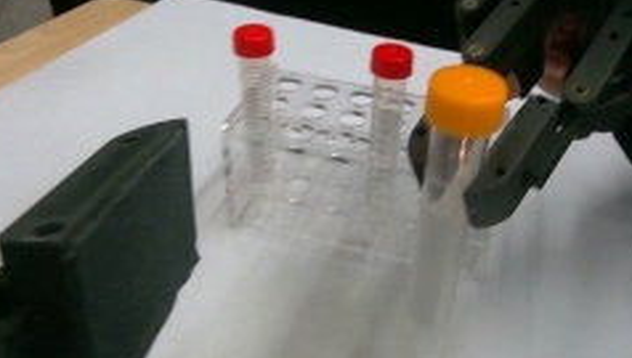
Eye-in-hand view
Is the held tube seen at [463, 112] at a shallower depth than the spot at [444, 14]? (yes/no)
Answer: yes
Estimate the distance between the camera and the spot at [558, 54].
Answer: approx. 23.5 cm
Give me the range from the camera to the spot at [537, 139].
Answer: approx. 16.1 cm
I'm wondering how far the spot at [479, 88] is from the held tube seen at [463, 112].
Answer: approx. 0.9 cm
